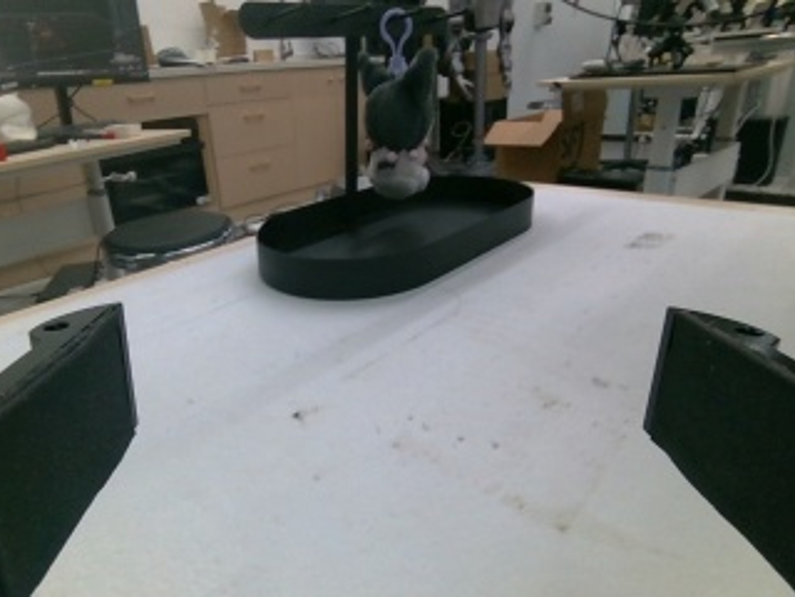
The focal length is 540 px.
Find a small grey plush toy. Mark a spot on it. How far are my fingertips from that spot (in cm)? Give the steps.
Where the fingertips would meet: at (381, 333), depth ≈ 11.4 cm
Small grey plush toy: at (398, 105), depth ≈ 46.5 cm
Ahead = object depth - fingertip depth = 46.5 - 11.4 = 35.1 cm
Right of the fingertips ≈ 4.5 cm
Down from the fingertips ≈ -17.3 cm
Straight-line distance = √(ahead² + right² + down²) = √(35.1² + 4.5² + (-17.3)²) = 39.4 cm
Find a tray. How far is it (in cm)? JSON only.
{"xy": [341, 240], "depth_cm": 49.2}
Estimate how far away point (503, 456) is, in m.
0.216
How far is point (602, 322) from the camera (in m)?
0.317
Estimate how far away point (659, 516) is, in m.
0.183
